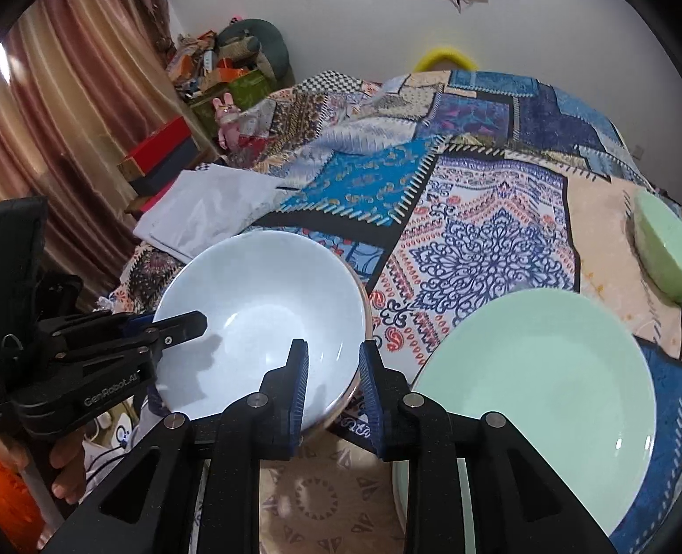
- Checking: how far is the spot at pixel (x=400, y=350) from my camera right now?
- 17.7 centimetres
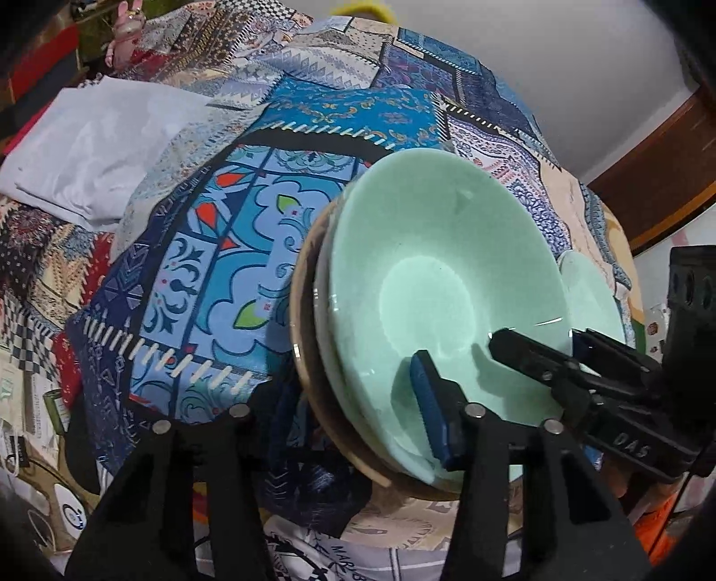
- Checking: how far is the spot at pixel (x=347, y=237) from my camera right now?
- 8.6 centimetres
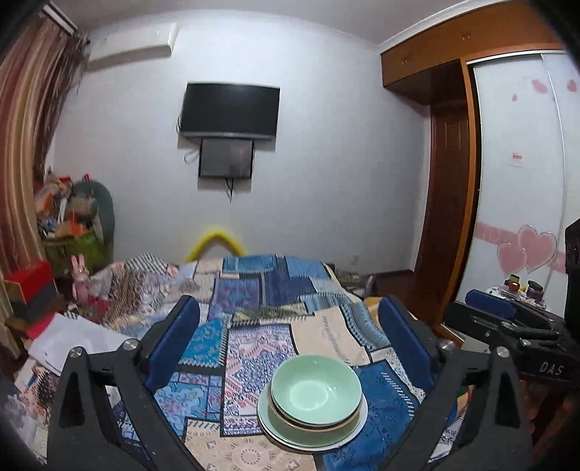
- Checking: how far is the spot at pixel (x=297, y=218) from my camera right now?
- 183.2 centimetres
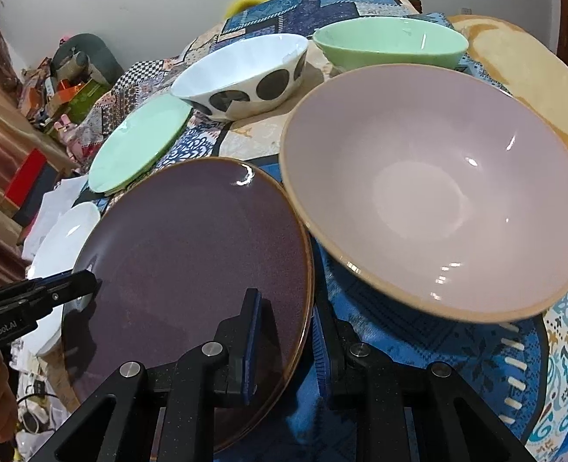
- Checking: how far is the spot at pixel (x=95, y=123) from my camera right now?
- 76.8 centimetres
